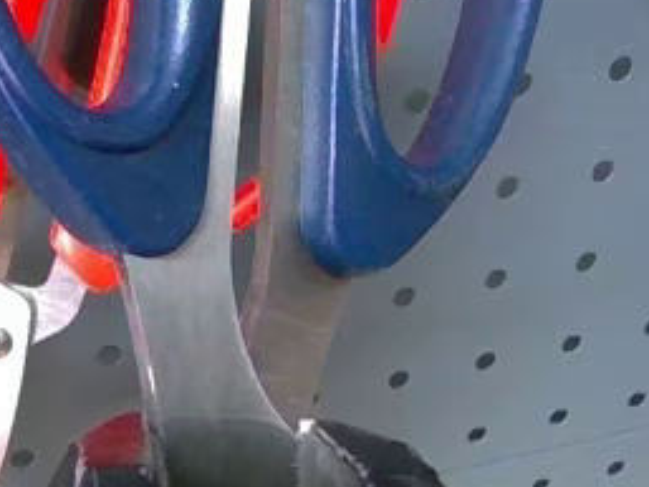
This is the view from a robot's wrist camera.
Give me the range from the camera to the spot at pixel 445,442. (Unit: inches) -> 11.7
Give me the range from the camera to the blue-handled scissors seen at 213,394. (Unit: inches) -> 3.9
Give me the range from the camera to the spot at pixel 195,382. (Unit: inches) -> 3.8
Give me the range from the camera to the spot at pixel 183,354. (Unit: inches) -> 3.8
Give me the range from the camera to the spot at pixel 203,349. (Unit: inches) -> 3.9
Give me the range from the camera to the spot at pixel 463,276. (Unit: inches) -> 10.7
